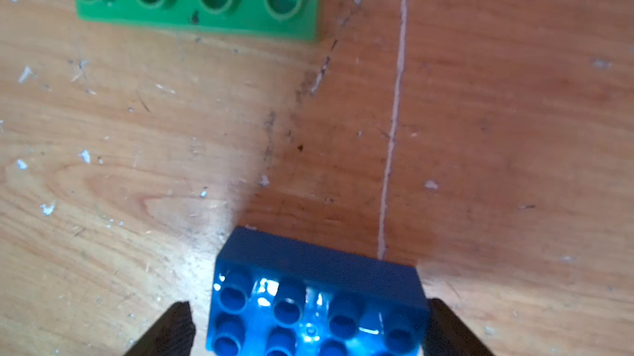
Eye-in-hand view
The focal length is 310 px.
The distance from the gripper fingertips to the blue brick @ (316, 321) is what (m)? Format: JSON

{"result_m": 0.004}

